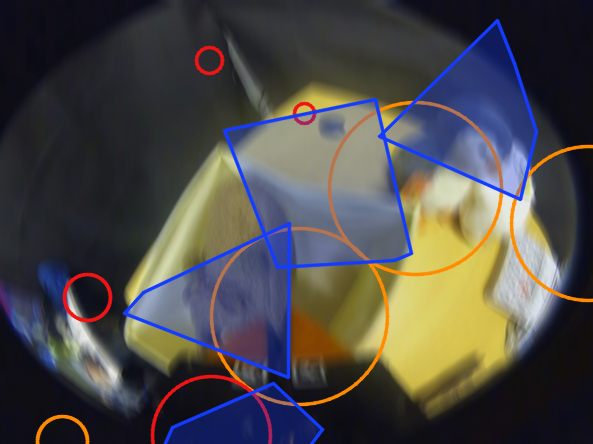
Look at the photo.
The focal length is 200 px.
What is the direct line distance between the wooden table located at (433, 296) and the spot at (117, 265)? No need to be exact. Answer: Roughly 41 inches.
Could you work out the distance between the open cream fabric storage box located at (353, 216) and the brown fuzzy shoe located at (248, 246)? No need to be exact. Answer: The distance is about 4 inches.
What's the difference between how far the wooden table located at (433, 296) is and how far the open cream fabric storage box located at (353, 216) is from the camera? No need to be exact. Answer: Close to 3 inches.
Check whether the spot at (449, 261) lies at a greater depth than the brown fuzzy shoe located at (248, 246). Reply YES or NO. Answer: YES
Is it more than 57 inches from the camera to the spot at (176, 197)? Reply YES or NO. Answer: NO
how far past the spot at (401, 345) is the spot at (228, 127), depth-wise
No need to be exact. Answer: 18 inches farther.
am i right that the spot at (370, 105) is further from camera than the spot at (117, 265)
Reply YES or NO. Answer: NO
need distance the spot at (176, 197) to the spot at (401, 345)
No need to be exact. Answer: Around 34 inches.
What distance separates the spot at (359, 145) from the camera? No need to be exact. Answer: Around 15 inches.
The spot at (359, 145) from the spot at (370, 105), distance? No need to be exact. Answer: Close to 7 inches.
